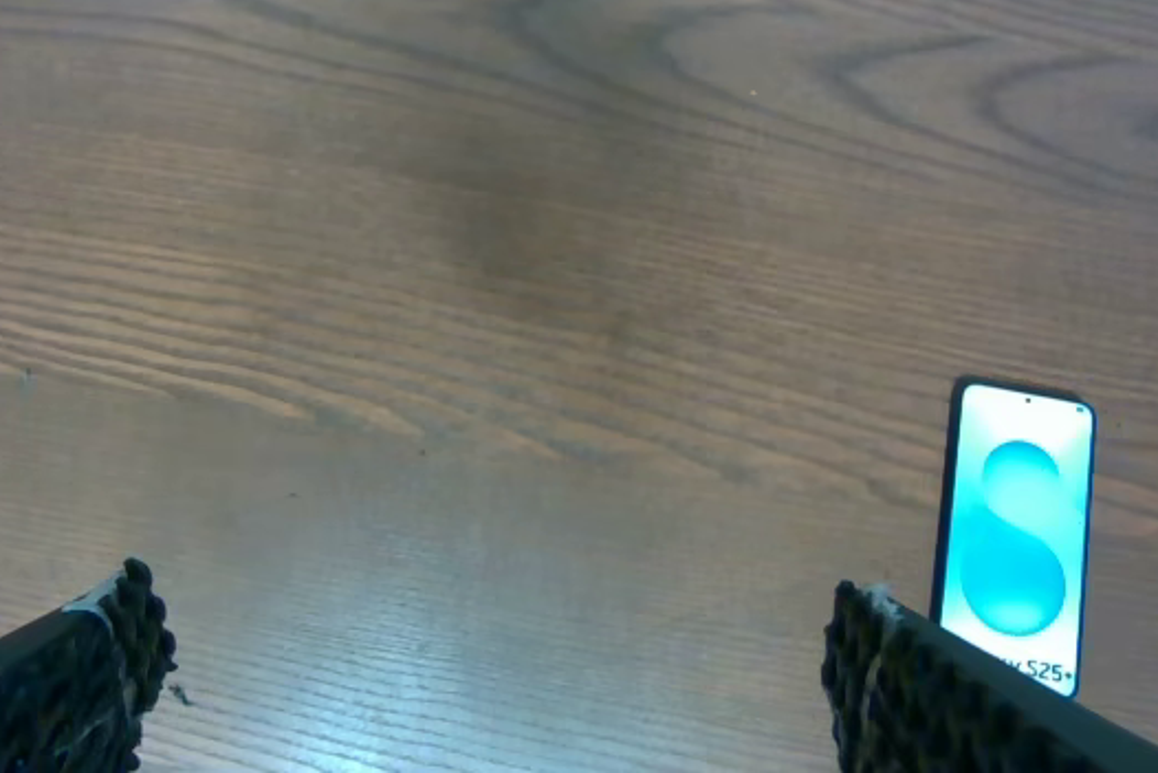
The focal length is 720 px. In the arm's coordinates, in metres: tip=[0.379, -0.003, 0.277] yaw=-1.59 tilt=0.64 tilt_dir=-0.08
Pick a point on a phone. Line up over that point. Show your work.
Phone: at (1016, 490)
Going straight down, the gripper lands at: (473, 537)
Gap right in the image ≈ 0.289 m
Gap up in the image ≈ 0.027 m
Image right, in the arm's axes = (cos(yaw), sin(yaw)) = (cos(-1.59), sin(-1.59)) = (-0.019, -1.000)
Image up, in the arm's axes = (-sin(yaw), cos(yaw)) = (1.000, -0.019)
Move = gap right · image right + gap up · image up = 0.289 · (-0.019, -1.000) + 0.027 · (1.000, -0.019) = (0.022, -0.290) m
Goal = tip + move = (0.379, -0.003) + (0.022, -0.290) = (0.401, -0.293) m
Distance to move = √(0.022² + (-0.290)²) = 0.291 m
Lined up to begin with (within 0.02 m)? 0.291 ≥ 0.02, so no
